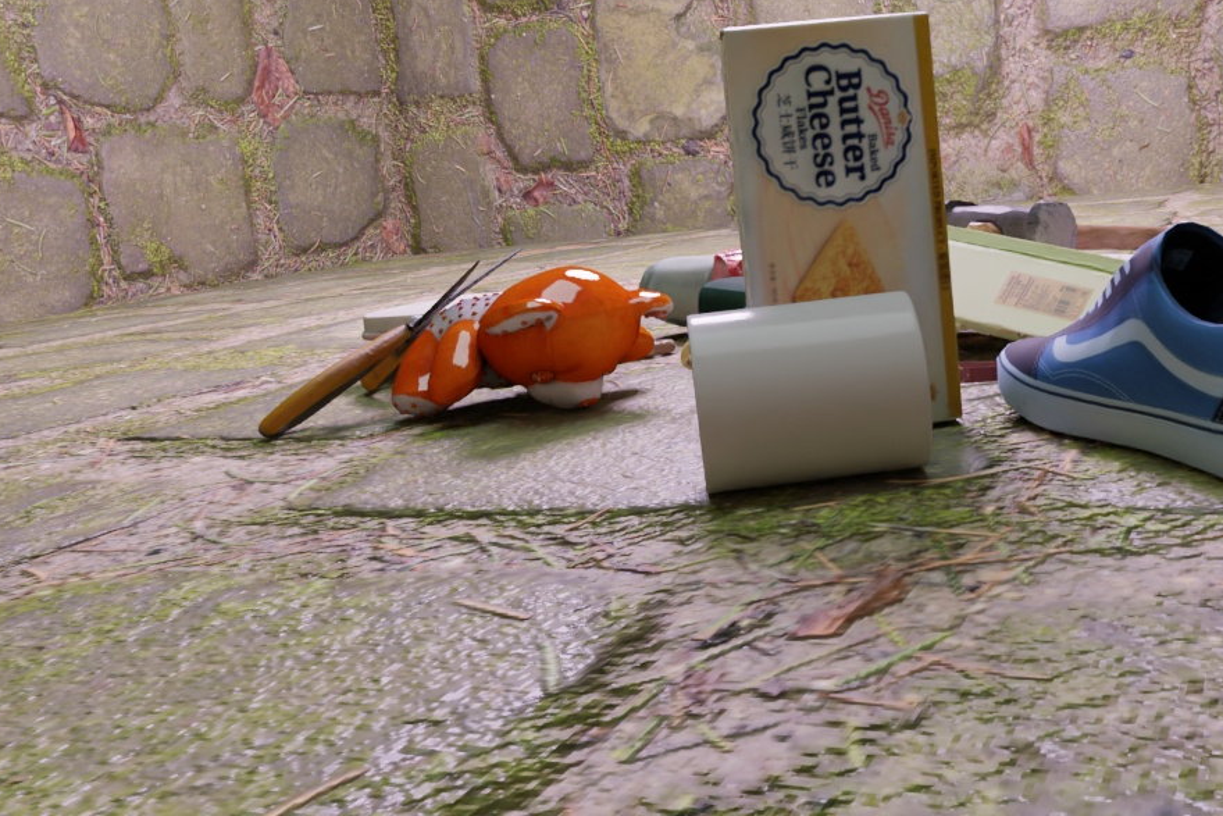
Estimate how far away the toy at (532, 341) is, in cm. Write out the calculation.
Edge pixels: (399, 364), (654, 350)
True size across the line of sight ≈ 16.7 cm
Size in pixels = √((654 − 399)² + (364 − 350)²) = 255 px
Focal length ≈ 1280 px
Depth = focal length × true size ÷ size in pixels = 1280 × 16.7 ÷ 255 = 83.8 cm
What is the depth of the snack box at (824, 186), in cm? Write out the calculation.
Edge pixels: (899, 13), (935, 424)
True size across the line of sight ≈ 21.1 cm
Size in pixels = √((935 − 899)² + (424 − 13)²) = 413 px
Depth = focal length × true size ÷ size in pixels = 1280 × 21.1 ÷ 413 = 65.4 cm
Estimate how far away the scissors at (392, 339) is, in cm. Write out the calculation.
Edge pixels: (260, 434), (518, 251)
True size across the line of sight ≈ 22.2 cm
Size in pixels = √((518 − 260)² + (434 − 251)²) = 316 px
Depth = focal length × true size ÷ size in pixels = 1280 × 22.2 ÷ 316 = 89.9 cm
